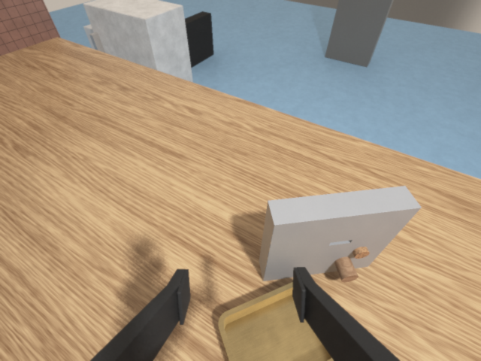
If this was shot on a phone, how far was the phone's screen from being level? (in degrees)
42 deg
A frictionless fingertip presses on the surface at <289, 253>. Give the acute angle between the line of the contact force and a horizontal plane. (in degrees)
0 deg
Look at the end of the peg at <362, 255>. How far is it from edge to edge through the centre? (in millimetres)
23 mm
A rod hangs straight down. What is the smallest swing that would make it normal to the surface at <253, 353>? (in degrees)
0 deg
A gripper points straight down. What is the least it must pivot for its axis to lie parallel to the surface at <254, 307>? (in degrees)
2 deg
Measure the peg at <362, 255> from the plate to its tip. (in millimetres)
9 mm
